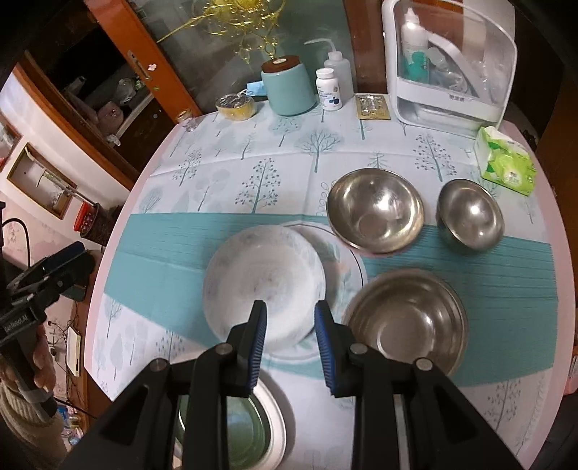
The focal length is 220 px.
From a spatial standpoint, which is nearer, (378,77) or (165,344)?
(165,344)

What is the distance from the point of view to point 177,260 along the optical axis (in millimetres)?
376

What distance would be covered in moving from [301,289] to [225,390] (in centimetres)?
23.7

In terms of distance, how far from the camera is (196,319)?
32.0 centimetres

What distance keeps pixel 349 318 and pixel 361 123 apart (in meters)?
0.39

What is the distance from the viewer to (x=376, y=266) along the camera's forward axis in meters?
0.28

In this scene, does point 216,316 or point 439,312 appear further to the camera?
point 216,316

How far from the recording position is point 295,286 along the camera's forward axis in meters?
0.30

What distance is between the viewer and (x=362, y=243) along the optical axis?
240 mm

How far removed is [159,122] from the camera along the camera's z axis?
121.7 centimetres

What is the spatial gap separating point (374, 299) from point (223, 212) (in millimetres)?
295

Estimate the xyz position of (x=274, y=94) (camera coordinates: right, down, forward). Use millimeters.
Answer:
(-36, -349, 410)

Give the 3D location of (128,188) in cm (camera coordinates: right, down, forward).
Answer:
(-104.4, -39.0, 111.1)

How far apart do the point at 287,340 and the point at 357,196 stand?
0.21 m

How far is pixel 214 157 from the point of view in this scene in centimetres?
47.0

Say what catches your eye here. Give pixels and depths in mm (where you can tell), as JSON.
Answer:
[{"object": "small steel bowl", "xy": [469, 217], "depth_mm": 235}, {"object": "white bowl", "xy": [264, 281], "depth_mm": 314}, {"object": "shallow steel bowl", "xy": [408, 321], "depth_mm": 238}, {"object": "white-rimmed green bowl", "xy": [245, 426], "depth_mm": 233}, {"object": "tissue pack", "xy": [506, 162]}, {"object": "flat patterned plate", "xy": [343, 260], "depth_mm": 297}]

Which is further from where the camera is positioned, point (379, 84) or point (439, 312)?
point (379, 84)

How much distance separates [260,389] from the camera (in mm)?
239
